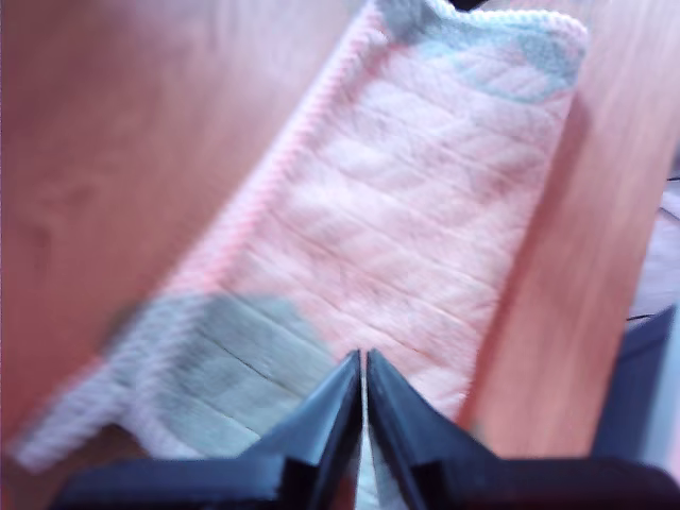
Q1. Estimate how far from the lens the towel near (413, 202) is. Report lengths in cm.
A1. 24.9 centimeters

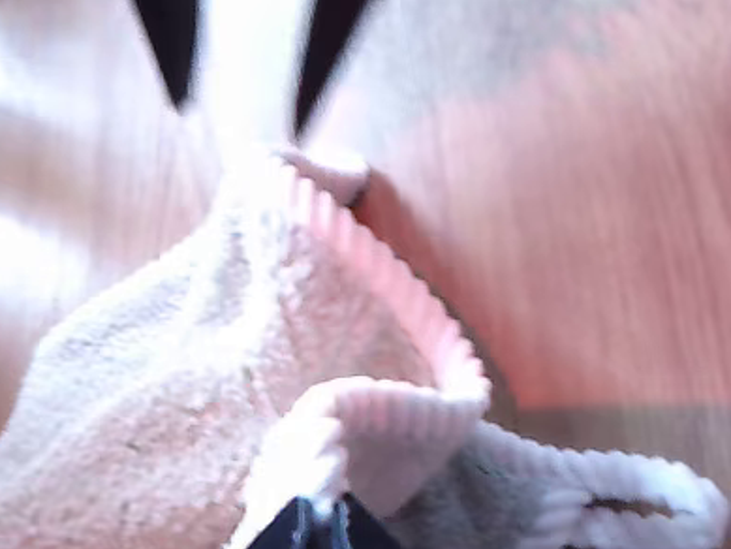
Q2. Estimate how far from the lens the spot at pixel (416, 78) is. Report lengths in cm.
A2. 28.7 centimeters

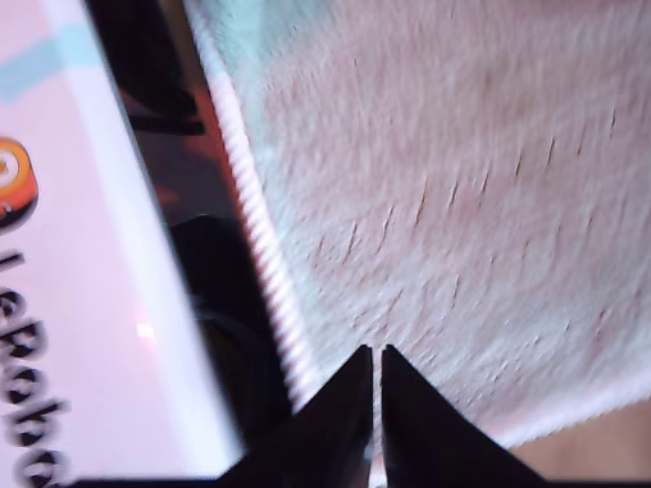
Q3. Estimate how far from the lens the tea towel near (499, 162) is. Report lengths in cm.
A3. 27.0 centimeters

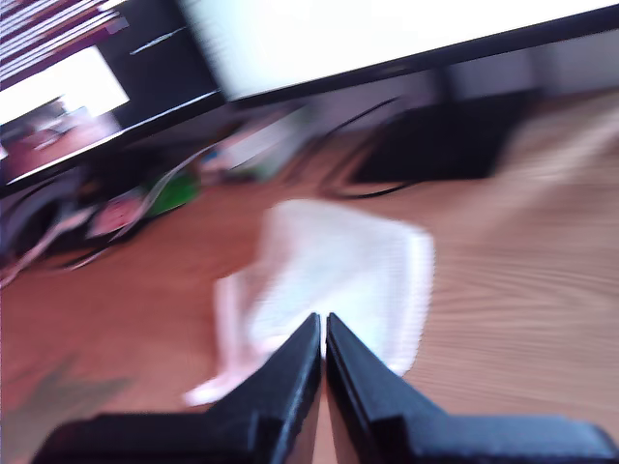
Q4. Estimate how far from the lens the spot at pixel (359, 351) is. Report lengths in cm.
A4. 10.3 centimeters

